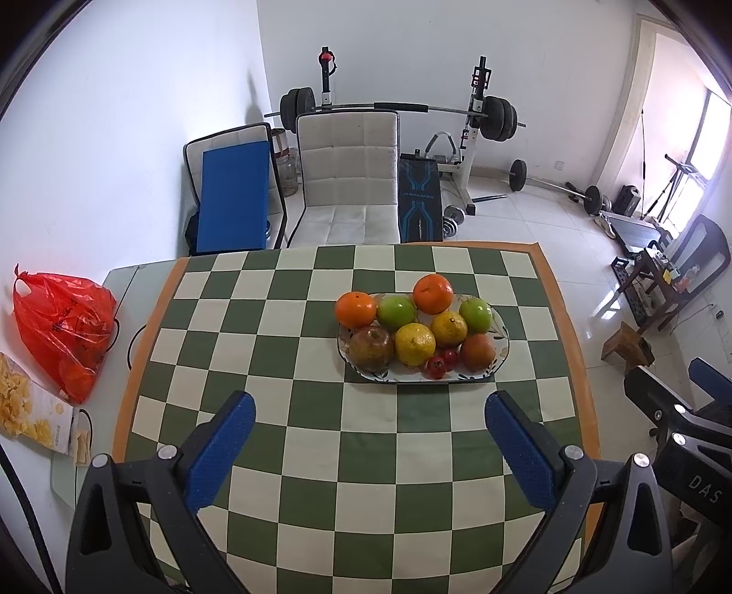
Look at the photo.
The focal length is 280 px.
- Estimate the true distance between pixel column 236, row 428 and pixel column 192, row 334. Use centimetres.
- Approx. 47.0 centimetres
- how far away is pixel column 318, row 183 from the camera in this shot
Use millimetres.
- Approx. 1075 millimetres
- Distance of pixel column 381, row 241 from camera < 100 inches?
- Yes
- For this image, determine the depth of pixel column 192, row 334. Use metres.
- Approx. 0.461 metres
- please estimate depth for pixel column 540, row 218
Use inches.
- Approx. 72.2 inches
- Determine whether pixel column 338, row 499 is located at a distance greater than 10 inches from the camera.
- Yes
